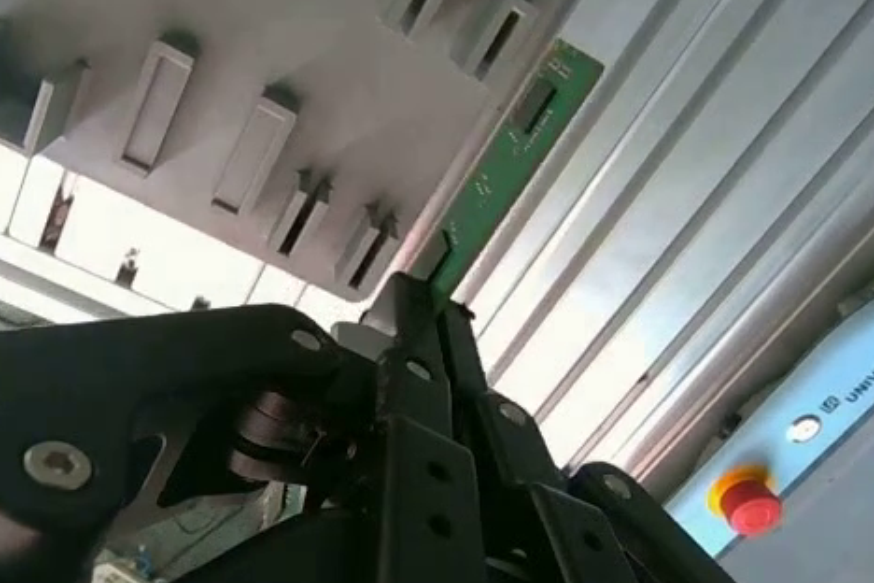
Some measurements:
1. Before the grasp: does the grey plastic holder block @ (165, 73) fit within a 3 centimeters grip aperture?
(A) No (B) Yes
(B) Yes
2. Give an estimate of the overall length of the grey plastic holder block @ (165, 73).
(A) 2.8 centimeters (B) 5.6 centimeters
(B) 5.6 centimeters
